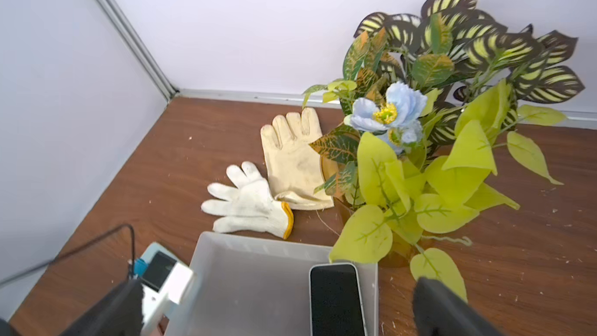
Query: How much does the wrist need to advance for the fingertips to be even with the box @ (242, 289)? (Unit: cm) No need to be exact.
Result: 26
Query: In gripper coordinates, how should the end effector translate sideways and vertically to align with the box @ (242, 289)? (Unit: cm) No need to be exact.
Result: left by 3, then down by 35
